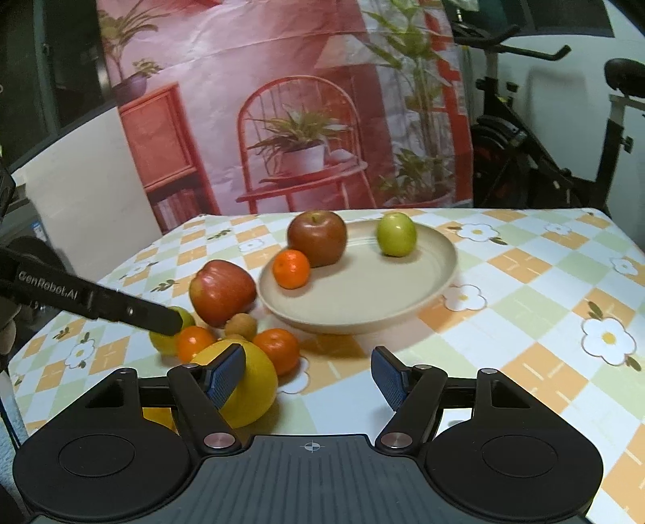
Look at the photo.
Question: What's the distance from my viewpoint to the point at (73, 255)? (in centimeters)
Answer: 107.4 cm, roughly.

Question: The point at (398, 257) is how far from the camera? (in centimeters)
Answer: Maybe 31.2 cm.

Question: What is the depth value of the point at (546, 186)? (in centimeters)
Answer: Around 83.0 cm.

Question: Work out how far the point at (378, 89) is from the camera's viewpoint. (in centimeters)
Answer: The point at (378, 89) sits about 86.6 cm away.

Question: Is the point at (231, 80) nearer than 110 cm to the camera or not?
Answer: yep

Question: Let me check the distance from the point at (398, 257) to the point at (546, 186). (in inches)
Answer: Close to 39.7 in.

